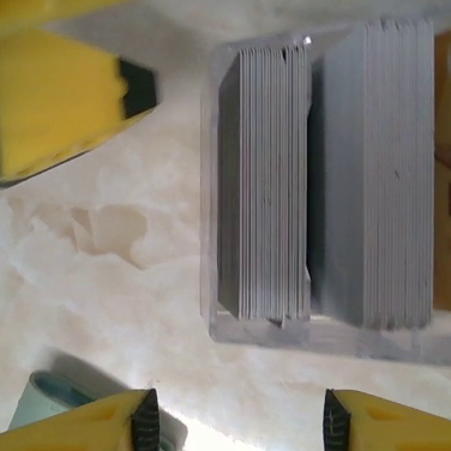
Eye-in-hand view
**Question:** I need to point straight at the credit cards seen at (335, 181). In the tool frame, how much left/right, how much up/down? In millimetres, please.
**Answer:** right: 28mm, up: 25mm

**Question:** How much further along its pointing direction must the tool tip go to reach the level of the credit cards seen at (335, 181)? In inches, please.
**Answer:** approximately 2.6in

